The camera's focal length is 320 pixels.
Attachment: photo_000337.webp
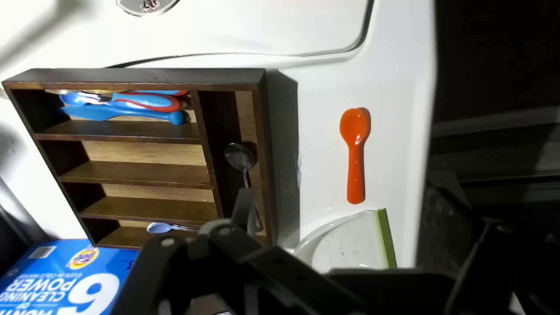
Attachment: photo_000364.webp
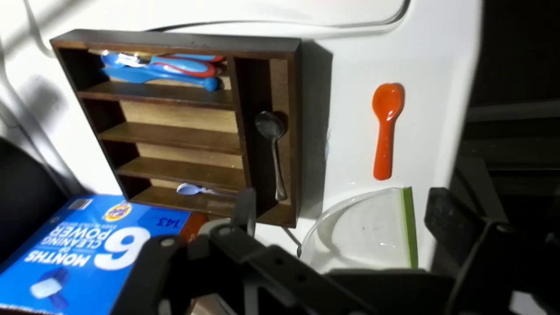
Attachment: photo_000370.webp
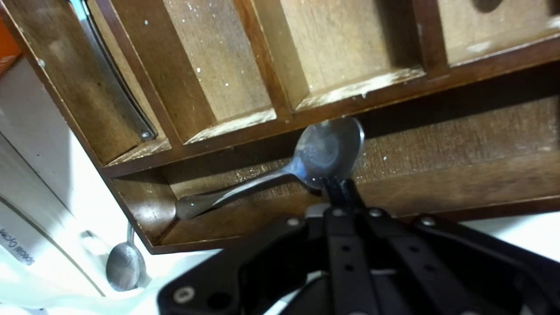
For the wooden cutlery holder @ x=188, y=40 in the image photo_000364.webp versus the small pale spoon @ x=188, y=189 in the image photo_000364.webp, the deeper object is the small pale spoon.
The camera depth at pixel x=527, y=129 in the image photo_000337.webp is 116 centimeters.
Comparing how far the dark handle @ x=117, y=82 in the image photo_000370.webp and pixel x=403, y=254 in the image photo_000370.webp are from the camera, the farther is the dark handle @ x=117, y=82 in the image photo_000370.webp.
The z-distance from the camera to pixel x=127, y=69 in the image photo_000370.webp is 23 centimeters.
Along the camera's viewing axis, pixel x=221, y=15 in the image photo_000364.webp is 38 centimeters out.
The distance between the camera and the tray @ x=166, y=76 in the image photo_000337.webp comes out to 37 centimeters.
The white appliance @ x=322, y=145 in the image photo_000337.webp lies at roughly 43 centimeters from the camera.
